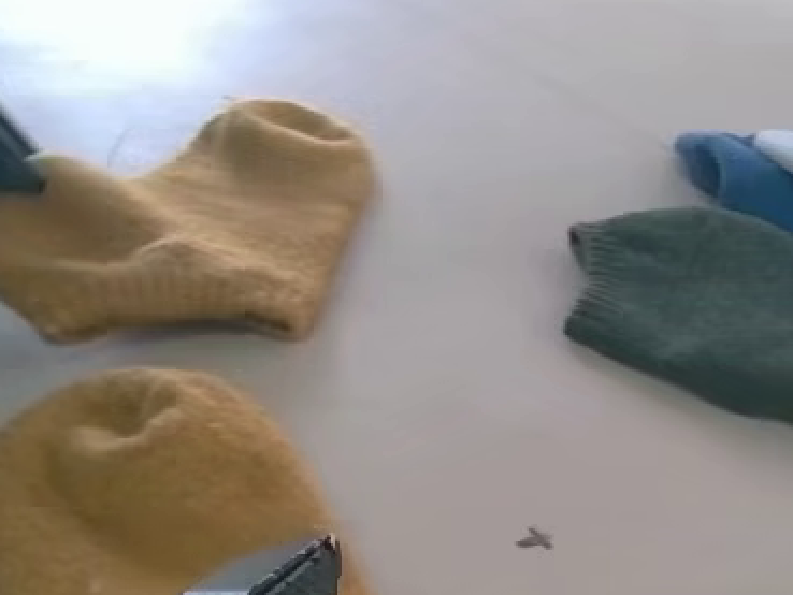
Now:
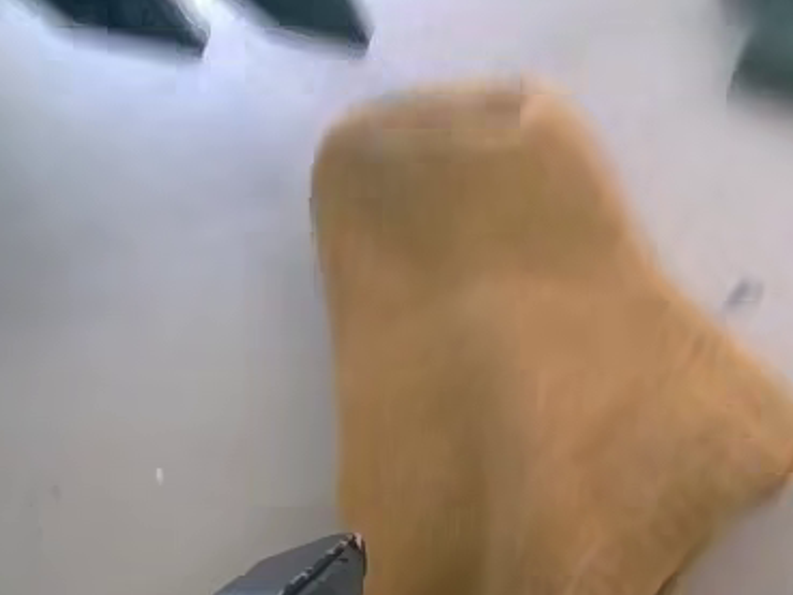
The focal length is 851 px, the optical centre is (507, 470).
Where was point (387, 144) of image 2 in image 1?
moved
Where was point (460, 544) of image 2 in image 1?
out of view
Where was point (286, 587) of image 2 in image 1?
on the gripper
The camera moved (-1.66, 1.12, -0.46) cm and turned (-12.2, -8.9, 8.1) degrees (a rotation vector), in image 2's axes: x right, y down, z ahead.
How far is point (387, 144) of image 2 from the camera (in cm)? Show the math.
Same point in image 1: it moved, so can't triangulate
Depth ≈ 20.2 cm
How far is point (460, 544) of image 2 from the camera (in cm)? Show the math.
Same point in image 1: out of view, so can't triangulate
Depth ≈ 14.2 cm
